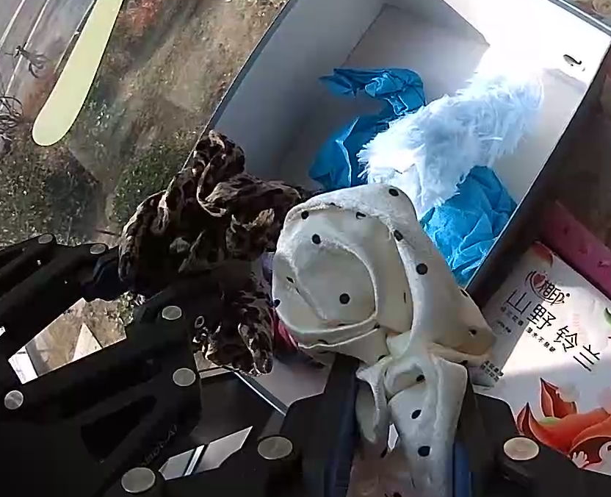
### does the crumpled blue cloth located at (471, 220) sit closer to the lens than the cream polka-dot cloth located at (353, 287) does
no

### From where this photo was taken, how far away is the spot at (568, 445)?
20.5 cm

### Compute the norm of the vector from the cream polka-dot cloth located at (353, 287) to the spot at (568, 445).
19.1 cm

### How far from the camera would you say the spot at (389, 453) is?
9.4 cm

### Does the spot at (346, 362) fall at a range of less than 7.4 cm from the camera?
no

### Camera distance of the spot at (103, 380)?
12.2 cm

